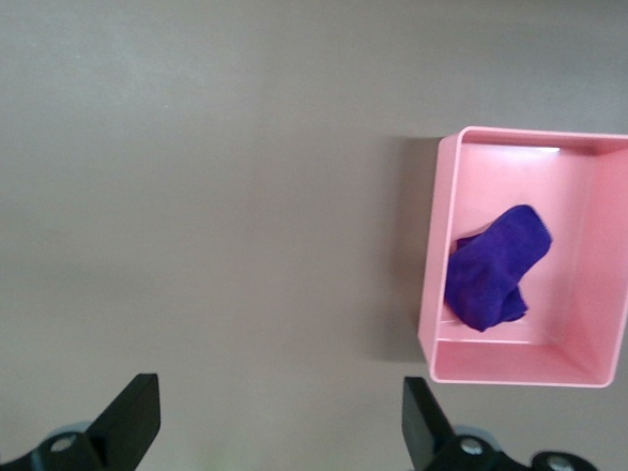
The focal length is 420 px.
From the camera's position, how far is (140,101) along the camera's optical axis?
549 mm

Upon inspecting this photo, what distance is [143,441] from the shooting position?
0.137 meters

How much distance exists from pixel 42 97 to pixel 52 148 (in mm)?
66

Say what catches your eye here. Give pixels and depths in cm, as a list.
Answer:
- cloth [494, 266]: 56.3 cm
- pink bin [439, 244]: 53.2 cm

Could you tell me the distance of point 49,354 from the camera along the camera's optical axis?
2.050 ft

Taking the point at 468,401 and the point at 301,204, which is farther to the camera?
the point at 468,401

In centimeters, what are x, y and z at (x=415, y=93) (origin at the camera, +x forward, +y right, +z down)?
(55.1, 13.6, -18.9)

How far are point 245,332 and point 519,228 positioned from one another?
1.369ft

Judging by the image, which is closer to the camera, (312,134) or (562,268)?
(312,134)

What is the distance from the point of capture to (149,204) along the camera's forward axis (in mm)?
578

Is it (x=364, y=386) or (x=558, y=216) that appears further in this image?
(x=364, y=386)

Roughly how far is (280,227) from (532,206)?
0.357 m

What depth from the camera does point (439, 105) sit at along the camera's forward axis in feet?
1.821

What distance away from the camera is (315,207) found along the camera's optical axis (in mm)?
581

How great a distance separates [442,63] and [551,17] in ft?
0.495

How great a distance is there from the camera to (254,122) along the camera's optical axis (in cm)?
55.6

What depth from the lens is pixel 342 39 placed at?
536mm

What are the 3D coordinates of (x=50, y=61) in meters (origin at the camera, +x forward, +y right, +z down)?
(0.537, -0.345, -0.228)
